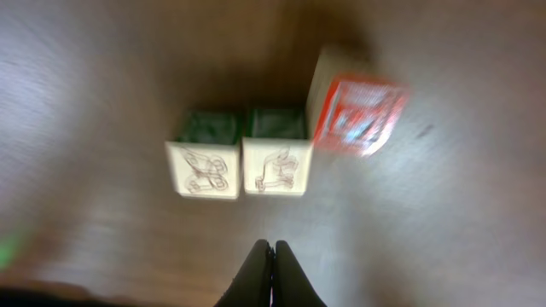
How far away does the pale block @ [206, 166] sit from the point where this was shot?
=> approximately 12.3 cm
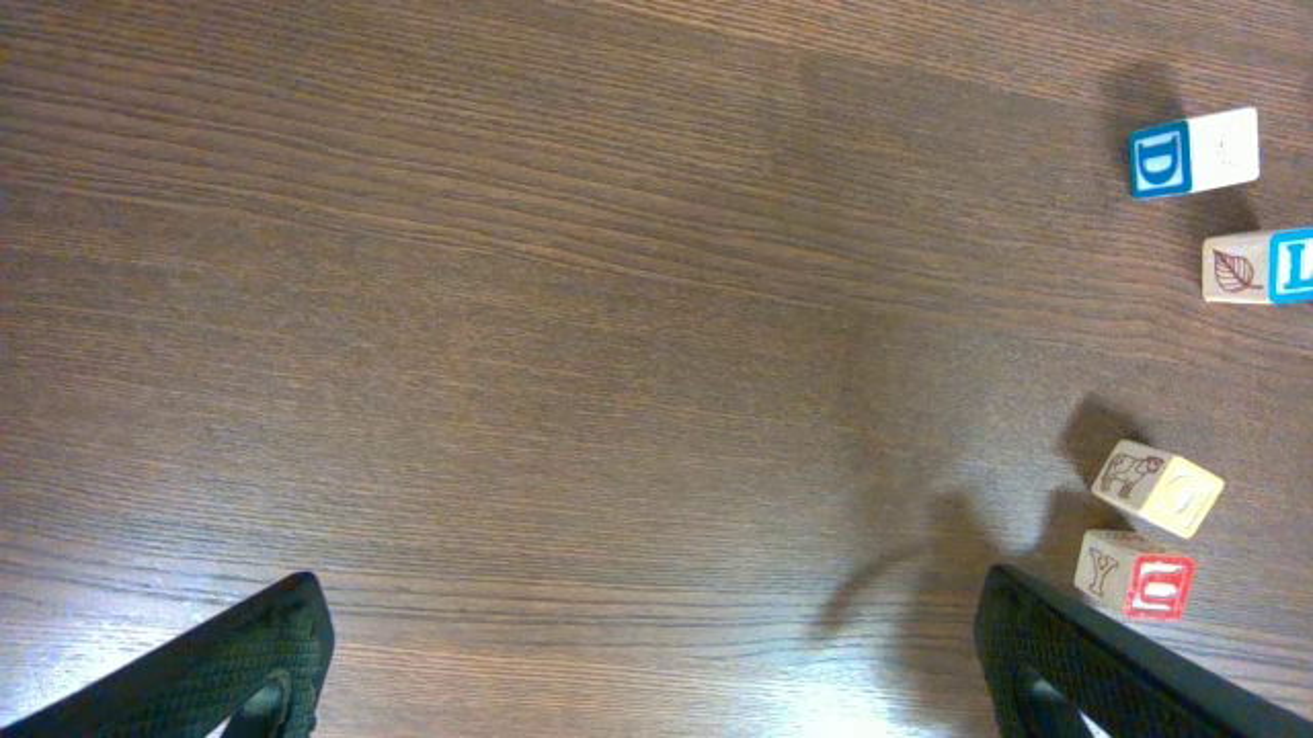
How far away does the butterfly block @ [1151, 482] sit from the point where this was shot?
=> approximately 29.3 cm
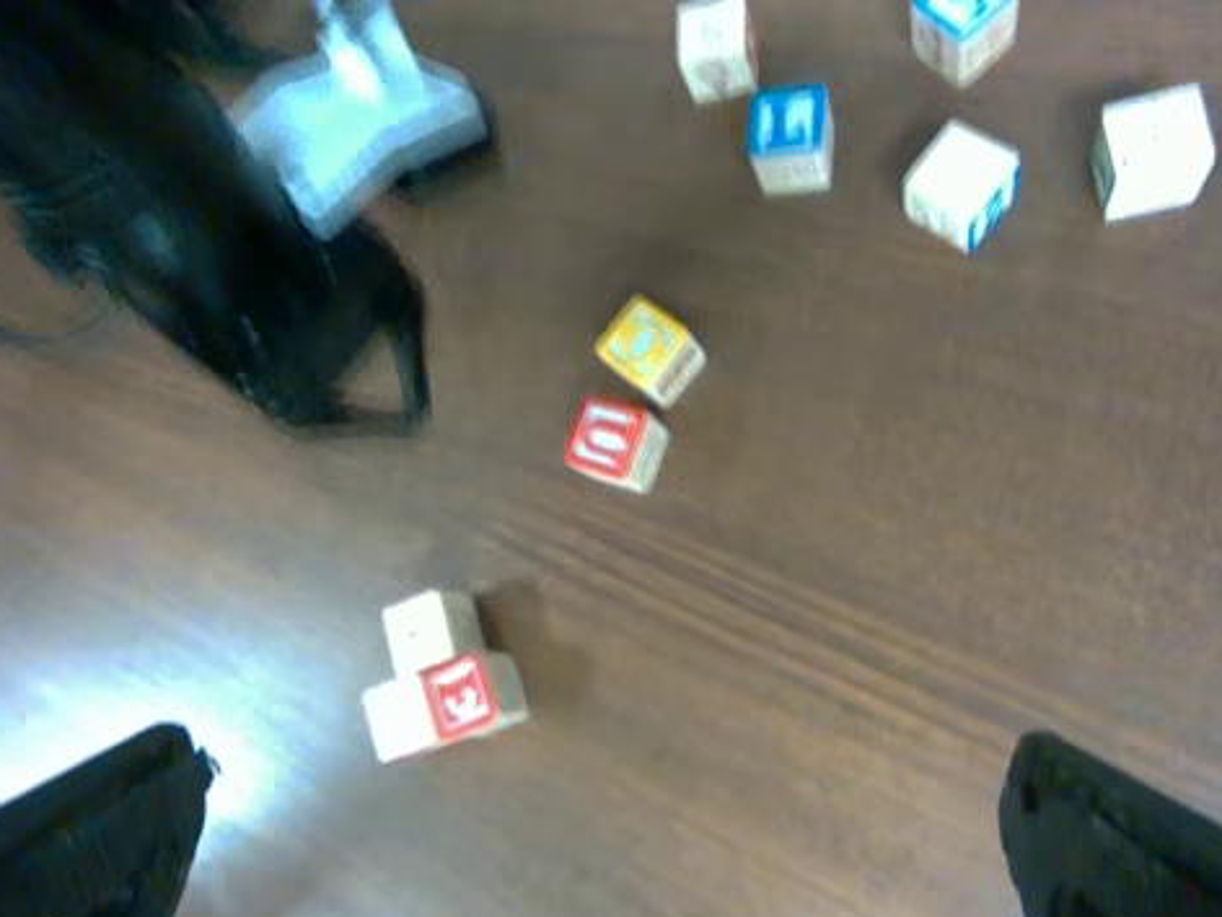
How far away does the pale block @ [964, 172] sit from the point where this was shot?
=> approximately 32.0 cm
